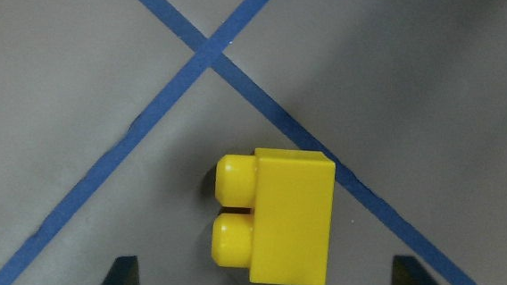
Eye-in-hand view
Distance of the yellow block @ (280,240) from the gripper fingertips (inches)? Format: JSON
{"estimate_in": 1.3}

